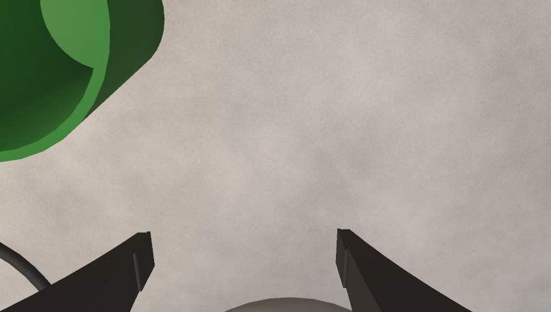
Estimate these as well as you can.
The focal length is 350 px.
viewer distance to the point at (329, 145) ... 0.185 m
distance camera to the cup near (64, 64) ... 0.159 m
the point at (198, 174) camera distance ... 0.191 m
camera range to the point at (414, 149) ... 0.185 m
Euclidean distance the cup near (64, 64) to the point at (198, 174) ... 0.081 m
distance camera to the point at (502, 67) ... 0.170 m
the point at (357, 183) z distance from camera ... 0.192 m
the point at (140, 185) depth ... 0.194 m
